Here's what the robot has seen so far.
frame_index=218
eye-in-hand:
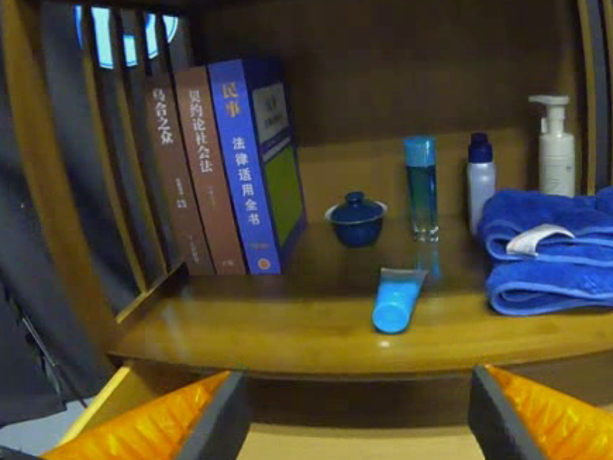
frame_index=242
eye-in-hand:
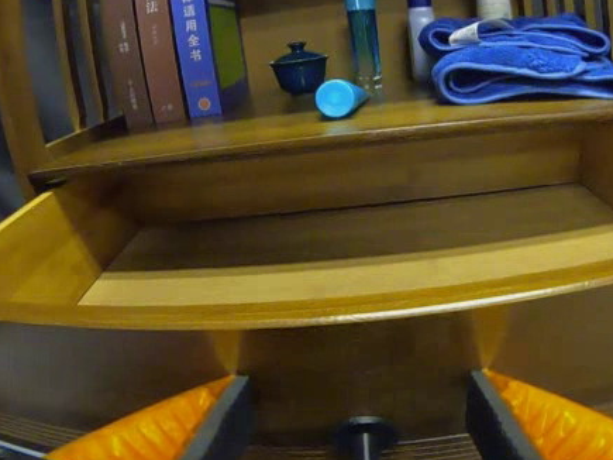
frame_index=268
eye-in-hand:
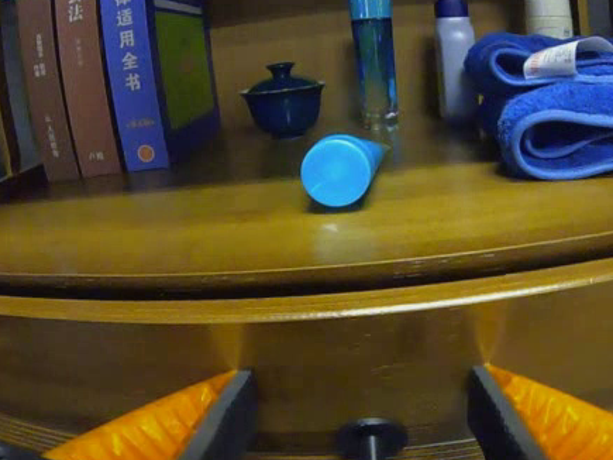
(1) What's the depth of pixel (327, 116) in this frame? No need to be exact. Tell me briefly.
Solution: I'd say 46 cm.
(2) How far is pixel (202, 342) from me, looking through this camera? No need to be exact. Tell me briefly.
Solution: It's about 14 cm away.
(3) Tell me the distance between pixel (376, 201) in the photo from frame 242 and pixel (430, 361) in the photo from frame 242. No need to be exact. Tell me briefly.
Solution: 33 cm or so.
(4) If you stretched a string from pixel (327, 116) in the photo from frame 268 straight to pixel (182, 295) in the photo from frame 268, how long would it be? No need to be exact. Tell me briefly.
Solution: About 35 cm, straight-line.
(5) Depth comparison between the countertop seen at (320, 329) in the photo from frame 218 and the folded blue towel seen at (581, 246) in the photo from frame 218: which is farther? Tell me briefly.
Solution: The countertop sits farther back.
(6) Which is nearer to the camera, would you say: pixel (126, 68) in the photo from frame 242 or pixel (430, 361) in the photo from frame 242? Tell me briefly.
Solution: The closer one is pixel (430, 361) in the photo from frame 242.
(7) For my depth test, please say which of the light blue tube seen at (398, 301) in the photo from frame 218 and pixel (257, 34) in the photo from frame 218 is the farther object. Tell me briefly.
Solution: Probably pixel (257, 34) in the photo from frame 218.
